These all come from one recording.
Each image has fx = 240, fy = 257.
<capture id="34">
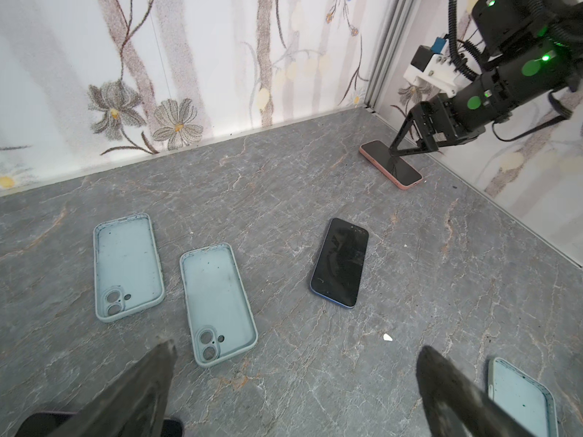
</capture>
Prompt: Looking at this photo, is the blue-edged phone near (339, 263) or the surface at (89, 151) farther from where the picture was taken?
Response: the surface at (89, 151)

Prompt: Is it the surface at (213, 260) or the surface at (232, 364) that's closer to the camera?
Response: the surface at (232, 364)

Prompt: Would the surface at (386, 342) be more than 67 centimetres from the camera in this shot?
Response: no

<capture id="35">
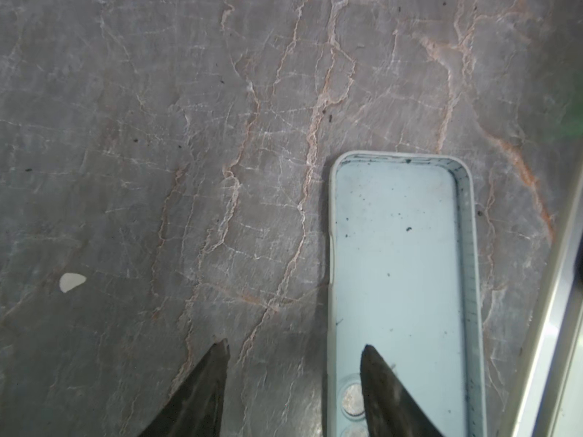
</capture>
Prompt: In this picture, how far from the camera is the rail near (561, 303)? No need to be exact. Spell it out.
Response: thirteen centimetres

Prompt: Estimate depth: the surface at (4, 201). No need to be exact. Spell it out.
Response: thirteen centimetres

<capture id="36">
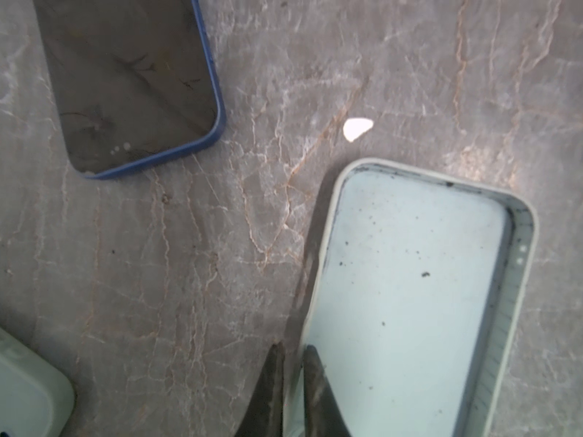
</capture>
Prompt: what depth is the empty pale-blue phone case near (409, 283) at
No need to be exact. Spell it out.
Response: ten centimetres

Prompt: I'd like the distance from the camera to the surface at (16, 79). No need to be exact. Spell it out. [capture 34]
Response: thirty-five centimetres

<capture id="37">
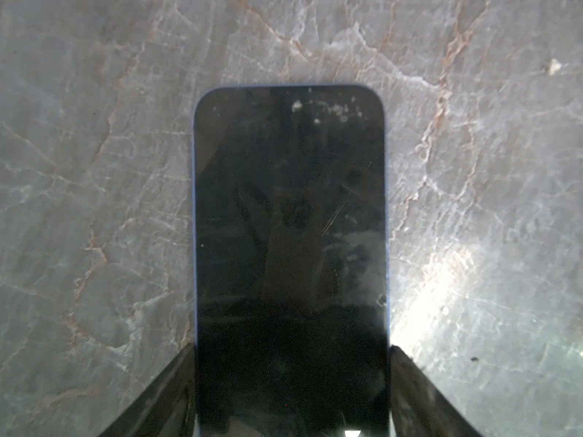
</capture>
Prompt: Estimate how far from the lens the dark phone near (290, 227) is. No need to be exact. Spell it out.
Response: nine centimetres

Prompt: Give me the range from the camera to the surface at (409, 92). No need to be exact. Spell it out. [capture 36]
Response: ten centimetres

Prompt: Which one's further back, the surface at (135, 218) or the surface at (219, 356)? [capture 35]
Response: the surface at (135, 218)

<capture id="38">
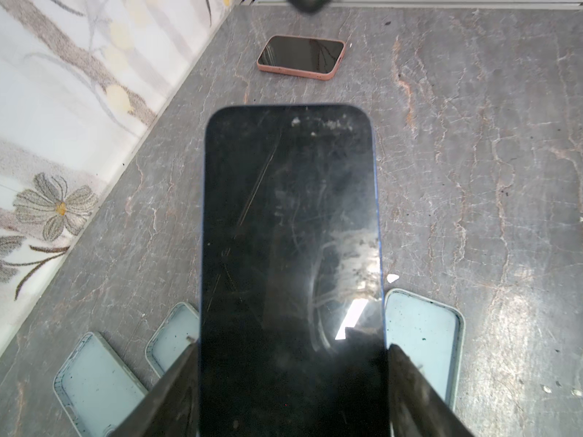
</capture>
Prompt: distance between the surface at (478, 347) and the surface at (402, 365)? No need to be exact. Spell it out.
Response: twenty-two centimetres

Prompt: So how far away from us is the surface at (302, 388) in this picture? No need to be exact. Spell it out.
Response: eight centimetres

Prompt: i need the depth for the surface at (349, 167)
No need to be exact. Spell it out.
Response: ten centimetres

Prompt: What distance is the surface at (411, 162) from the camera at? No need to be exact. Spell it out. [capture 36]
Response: ten centimetres

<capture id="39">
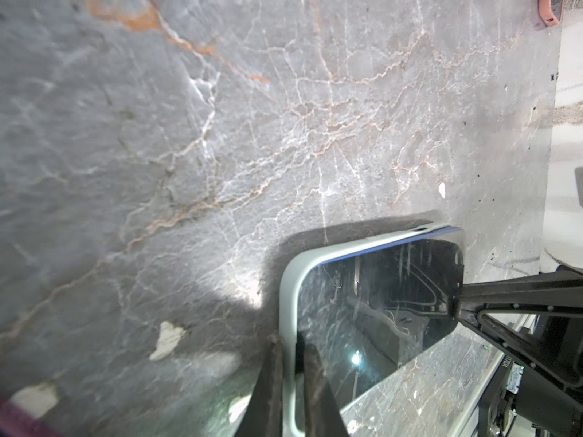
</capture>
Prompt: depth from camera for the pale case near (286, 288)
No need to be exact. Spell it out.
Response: nine centimetres

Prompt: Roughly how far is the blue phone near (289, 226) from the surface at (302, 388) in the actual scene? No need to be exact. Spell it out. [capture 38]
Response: five centimetres

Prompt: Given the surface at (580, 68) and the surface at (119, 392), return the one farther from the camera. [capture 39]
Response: the surface at (580, 68)

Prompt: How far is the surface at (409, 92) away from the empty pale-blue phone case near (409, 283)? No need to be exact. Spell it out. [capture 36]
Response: seven centimetres

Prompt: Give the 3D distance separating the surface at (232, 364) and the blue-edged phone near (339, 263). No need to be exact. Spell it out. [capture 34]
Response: twenty centimetres

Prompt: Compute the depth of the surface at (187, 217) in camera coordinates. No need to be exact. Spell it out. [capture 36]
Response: eleven centimetres

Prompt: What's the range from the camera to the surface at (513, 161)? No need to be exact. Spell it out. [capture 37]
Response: nine centimetres

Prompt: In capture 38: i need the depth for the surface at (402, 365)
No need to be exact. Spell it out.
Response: eight centimetres

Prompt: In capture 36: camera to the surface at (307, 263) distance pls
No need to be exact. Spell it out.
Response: eleven centimetres

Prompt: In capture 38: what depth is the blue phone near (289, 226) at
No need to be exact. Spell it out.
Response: nine centimetres

